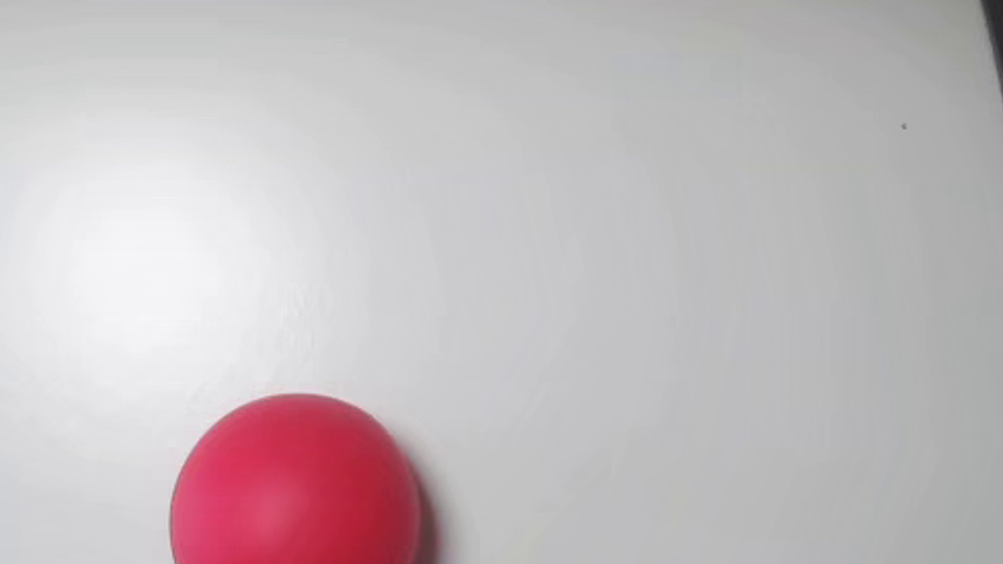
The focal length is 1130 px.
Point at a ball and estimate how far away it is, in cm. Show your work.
Pixel: (298, 524)
Endpoints: (171, 524), (421, 524)
Size in pixels = 421 − 171 = 250 px
True size ≈ 5.6 cm
Depth = focal length × true size ÷ size in pixels = 1130 × 5.6 ÷ 250 = 25.3 cm
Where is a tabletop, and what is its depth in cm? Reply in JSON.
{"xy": [679, 230], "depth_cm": 30.5}
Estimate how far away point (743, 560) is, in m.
0.296
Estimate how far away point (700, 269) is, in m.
0.304
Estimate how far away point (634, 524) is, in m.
0.296
